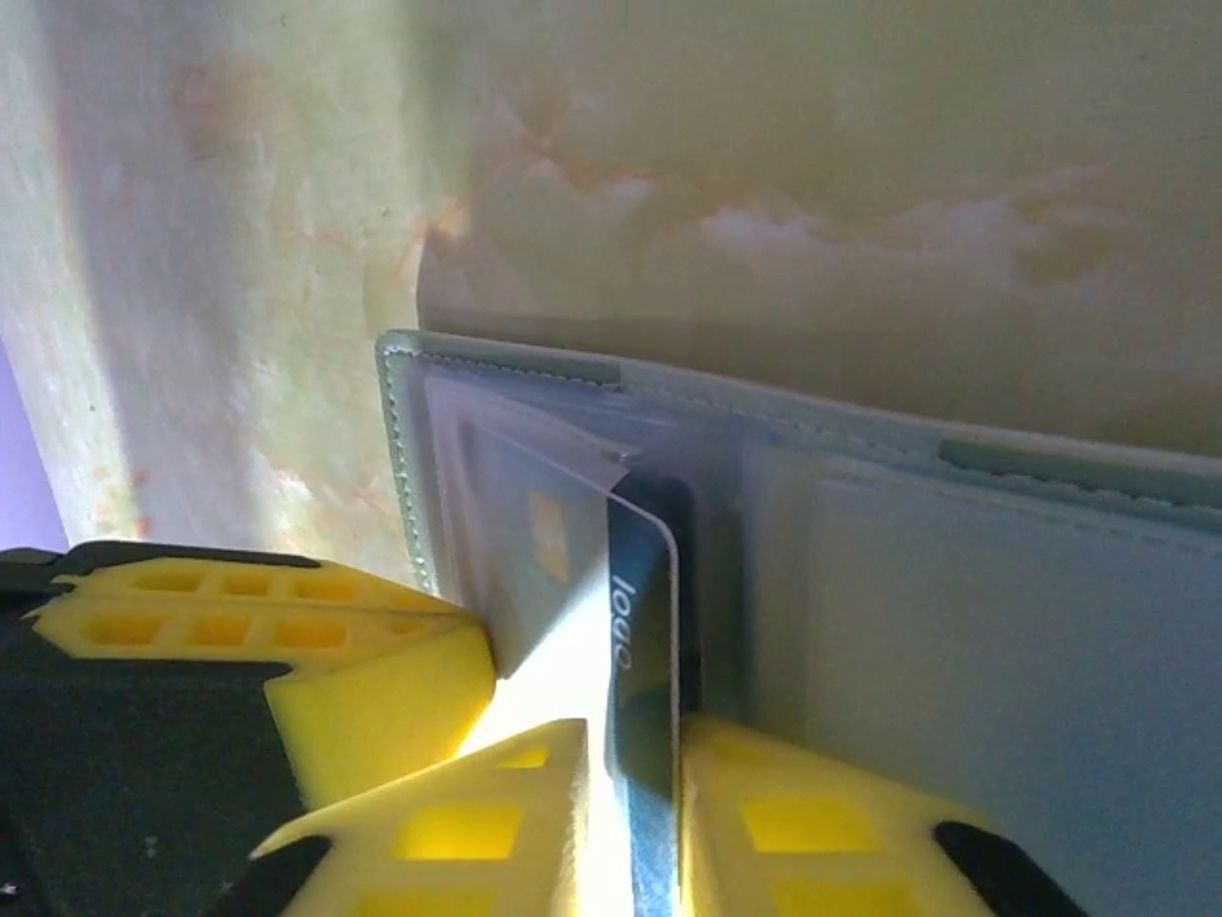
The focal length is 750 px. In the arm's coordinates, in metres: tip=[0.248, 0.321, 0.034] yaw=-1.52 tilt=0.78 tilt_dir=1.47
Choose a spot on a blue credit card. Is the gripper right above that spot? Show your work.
Blue credit card: pixel (642, 593)
Going straight down, the gripper lands at: (631, 750)
Error right in the picture ≈ -0.001 m
Error up in the picture ≈ 0.021 m
Picture right, in the arm's axes = (cos(yaw), sin(yaw)) = (cos(-1.52), sin(-1.52)) = (0.051, -0.999)
Picture up, in the arm's axes = (-sin(yaw), cos(yaw)) = (0.999, 0.051)
Move = error right * picture right + error up * picture up = -0.001 * (0.051, -0.999) + 0.021 * (0.999, 0.051) = (0.021, 0.002) m
Target = tip + move = (0.248, 0.321) + (0.021, 0.002) = (0.269, 0.323) m
Length of the move = sqrt(0.021^2 + 0.002^2) = 0.021 m
Lined up (within 0.02 m)? 0.021 >= 0.02, so no
